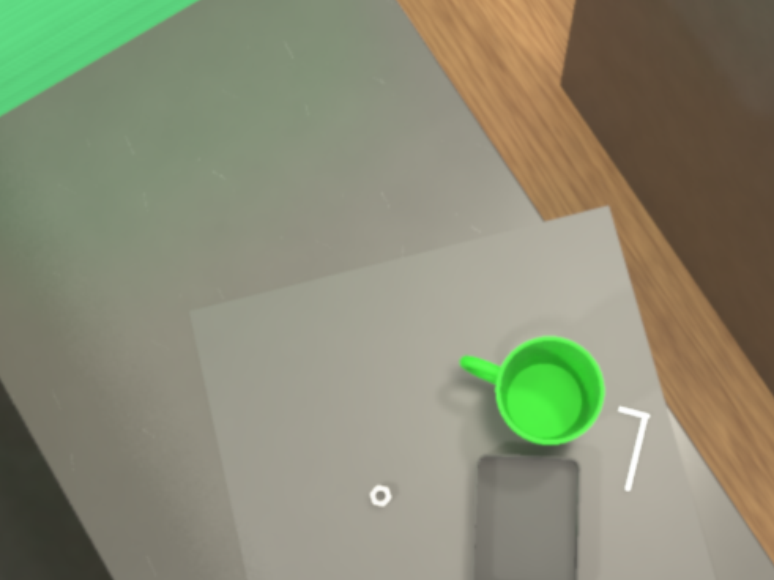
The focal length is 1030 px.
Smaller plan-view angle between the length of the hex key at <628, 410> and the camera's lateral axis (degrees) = 74°
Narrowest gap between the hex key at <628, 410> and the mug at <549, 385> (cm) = 3.0 centimeters
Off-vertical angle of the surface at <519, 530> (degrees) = 90°
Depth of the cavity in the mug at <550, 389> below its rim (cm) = 8.1 centimeters
